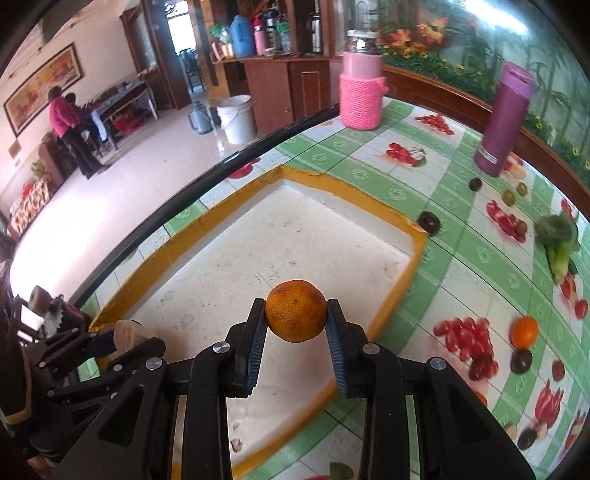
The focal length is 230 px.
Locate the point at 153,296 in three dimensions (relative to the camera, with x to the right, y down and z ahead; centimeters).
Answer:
(-14.9, 5.3, 20.6)

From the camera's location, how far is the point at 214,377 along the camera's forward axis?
5.9 centimetres

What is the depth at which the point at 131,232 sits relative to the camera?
256 mm

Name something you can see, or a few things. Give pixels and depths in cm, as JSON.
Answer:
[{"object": "orange", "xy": [295, 315], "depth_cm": 10.0}]

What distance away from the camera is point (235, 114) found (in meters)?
1.514

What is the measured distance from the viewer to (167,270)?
0.686 feet

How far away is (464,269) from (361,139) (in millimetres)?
262

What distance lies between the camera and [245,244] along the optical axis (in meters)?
0.234

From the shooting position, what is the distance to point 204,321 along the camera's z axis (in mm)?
190

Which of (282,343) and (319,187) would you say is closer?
(282,343)

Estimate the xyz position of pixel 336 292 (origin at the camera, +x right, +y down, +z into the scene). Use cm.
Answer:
(3.9, 4.1, 19.6)

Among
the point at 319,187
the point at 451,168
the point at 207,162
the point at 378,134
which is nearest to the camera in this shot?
the point at 319,187

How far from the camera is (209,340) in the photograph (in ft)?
0.589

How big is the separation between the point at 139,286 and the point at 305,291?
0.182 m

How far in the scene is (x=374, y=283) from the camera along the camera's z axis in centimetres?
19.6

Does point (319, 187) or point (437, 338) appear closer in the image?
point (437, 338)

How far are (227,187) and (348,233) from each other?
0.560 ft

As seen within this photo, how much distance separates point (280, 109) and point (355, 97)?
4.037 feet
